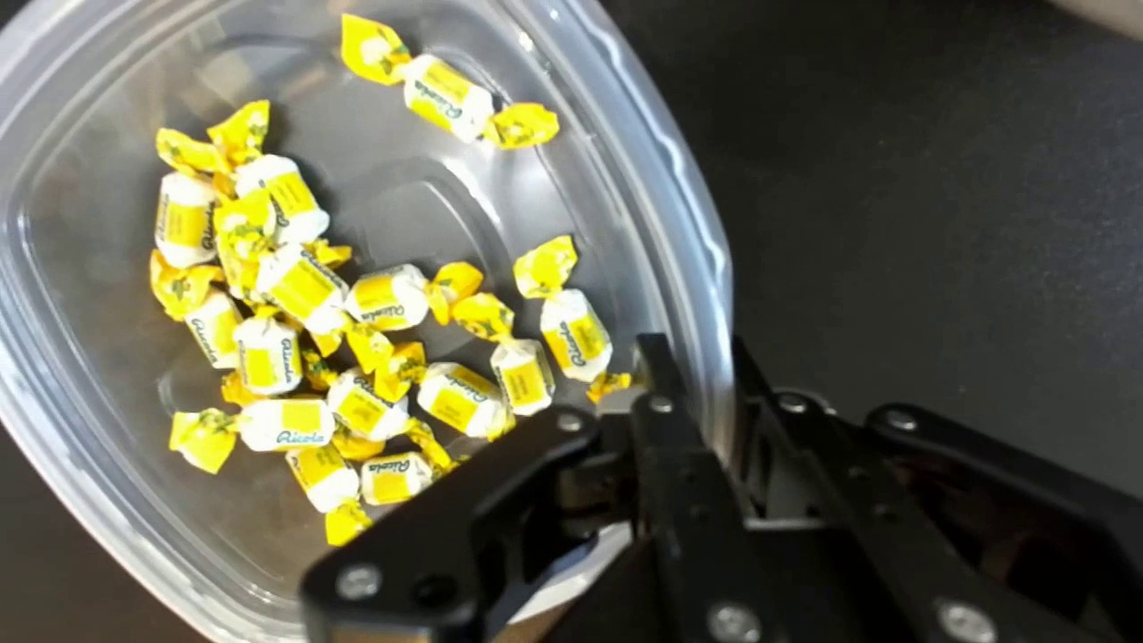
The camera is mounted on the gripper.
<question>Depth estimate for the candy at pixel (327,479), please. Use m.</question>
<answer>0.214 m.</answer>
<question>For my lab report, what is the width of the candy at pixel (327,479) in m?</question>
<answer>0.016 m.</answer>
